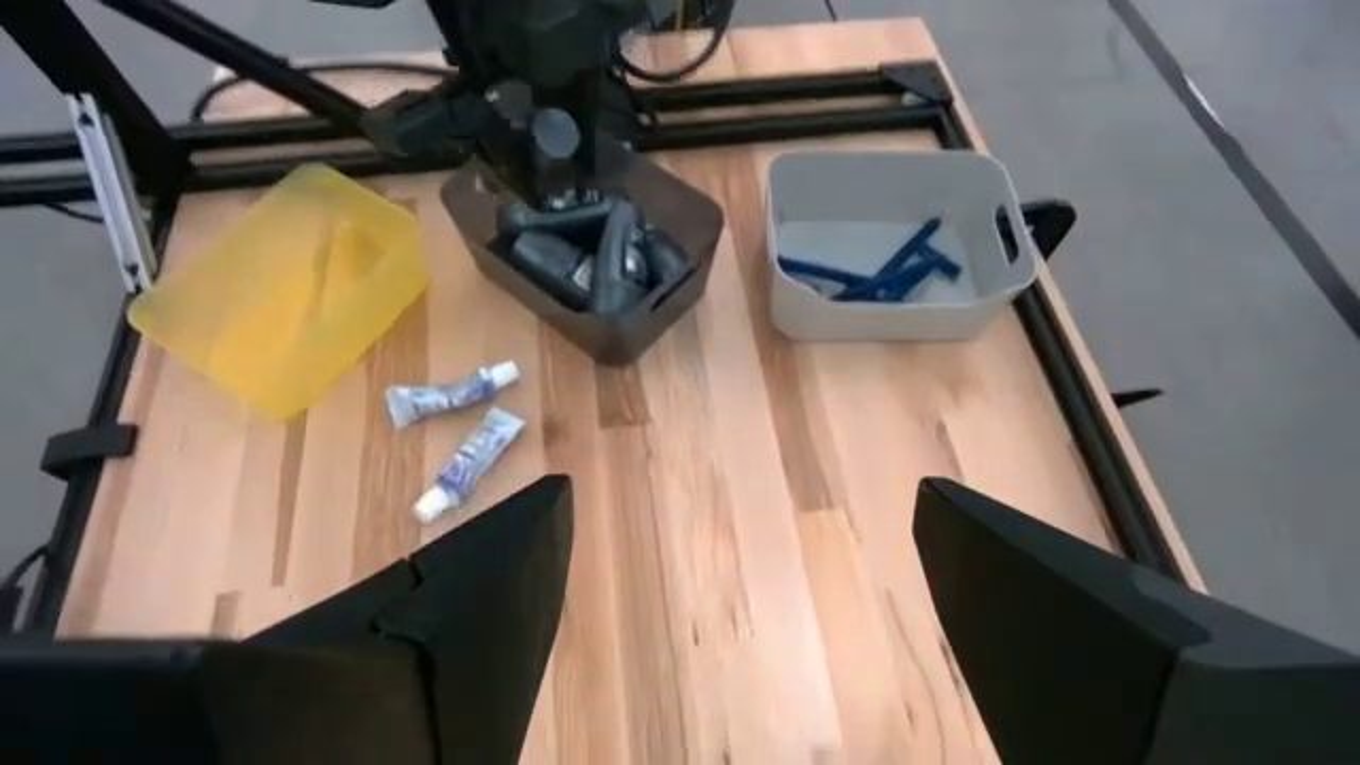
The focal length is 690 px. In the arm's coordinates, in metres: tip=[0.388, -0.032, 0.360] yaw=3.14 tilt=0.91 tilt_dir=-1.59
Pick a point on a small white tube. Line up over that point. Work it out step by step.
Small white tube: pixel (479, 453)
Going straight down, the gripper lands at: (684, 732)
Offset right in the picture ≈ -0.147 m
Offset up in the picture ≈ 0.177 m
Picture right, in the arm's axes = (cos(yaw), sin(yaw)) = (cos(3.14), sin(3.14)) = (-1.000, 0.002)
Picture up, in the arm's axes = (-sin(yaw), cos(yaw)) = (-0.002, -1.000)
Move = offset right × picture right + offset up × picture up = -0.147 × (-1.000, 0.002) + 0.177 × (-0.002, -1.000) = (0.147, -0.177) m
Goal = tip + move = (0.388, -0.032) + (0.147, -0.177) = (0.535, -0.209) m
Distance to move = √(0.147² + (-0.177)²) = 0.230 m
Lined up already (within 0.02 m)? 0.230 ≥ 0.02, so no
